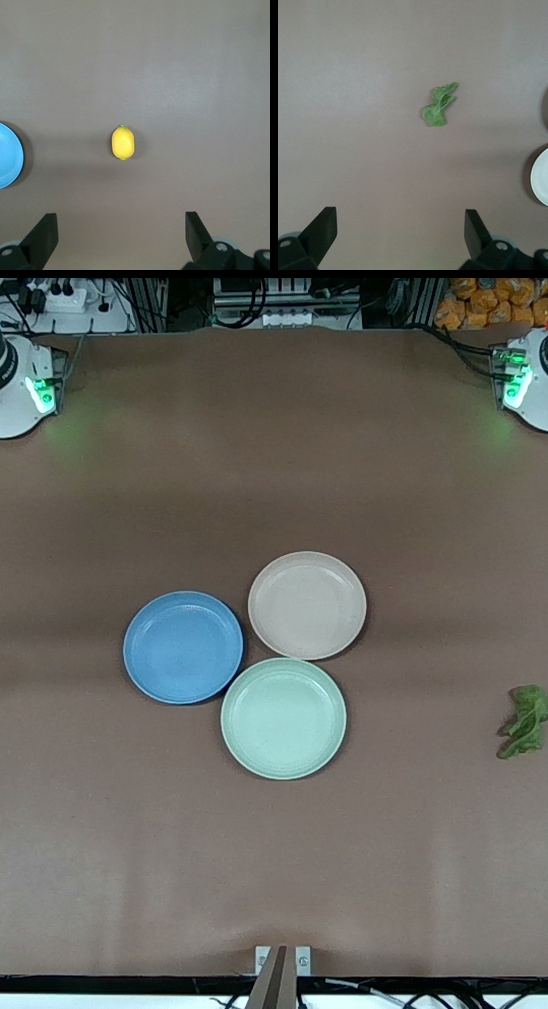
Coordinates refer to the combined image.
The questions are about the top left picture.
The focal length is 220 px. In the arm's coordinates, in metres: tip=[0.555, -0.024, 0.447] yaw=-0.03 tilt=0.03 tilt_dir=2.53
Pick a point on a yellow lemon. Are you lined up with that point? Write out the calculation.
Yellow lemon: at (122, 143)
Spot straight below the gripper: (134, 143)
Gap right in the picture ~ -0.028 m
Gap up in the picture ~ 0.004 m
Picture right, in the arm's axes = (cos(yaw), sin(yaw)) = (cos(-0.03), sin(-0.03)) = (1.000, -0.030)
Picture up, in the arm's axes = (-sin(yaw), cos(yaw)) = (0.030, 1.000)
Move = gap right * picture right + gap up * picture up = -0.028 * (1.000, -0.030) + 0.004 * (0.030, 1.000) = (-0.028, 0.005) m
New position = tip + move = (0.555, -0.024) + (-0.028, 0.005) = (0.527, -0.019) m
Distance to move = sqrt((-0.028)**2 + 0.005**2) = 0.028 m
Lined up (within 0.02 m)? 0.028 >= 0.02, so no
